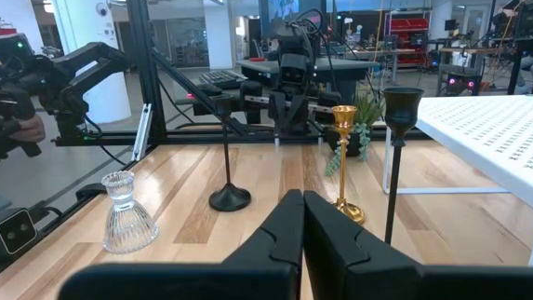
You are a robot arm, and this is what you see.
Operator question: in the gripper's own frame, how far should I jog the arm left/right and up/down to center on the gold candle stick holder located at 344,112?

7.4 cm to the right, 3.1 cm down

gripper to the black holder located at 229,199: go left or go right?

left

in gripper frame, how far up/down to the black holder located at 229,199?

17.8 cm down

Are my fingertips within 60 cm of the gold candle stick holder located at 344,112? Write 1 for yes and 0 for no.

1

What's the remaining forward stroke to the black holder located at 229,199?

around 31.4 cm

